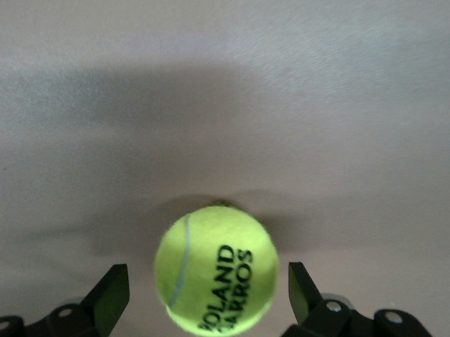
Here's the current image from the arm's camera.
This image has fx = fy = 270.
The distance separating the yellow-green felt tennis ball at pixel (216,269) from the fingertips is 1.7 in.
